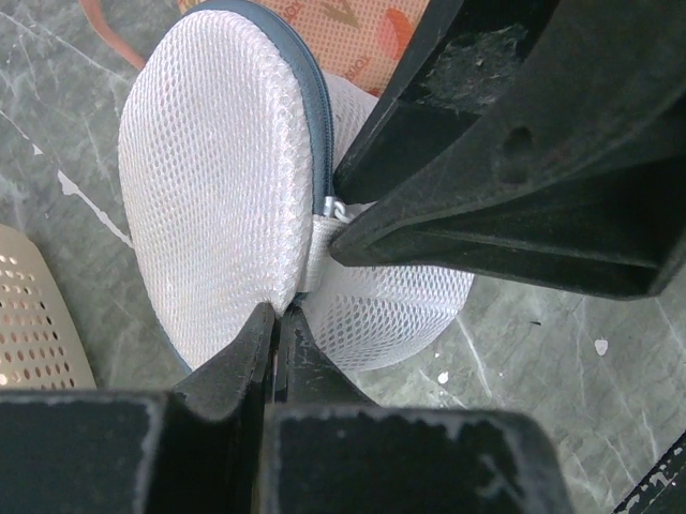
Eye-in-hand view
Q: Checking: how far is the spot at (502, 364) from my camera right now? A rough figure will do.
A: I'd say 32 centimetres.
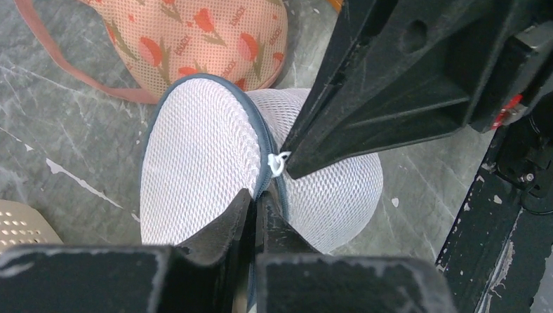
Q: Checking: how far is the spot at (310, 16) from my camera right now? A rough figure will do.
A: I'd say 40 centimetres.
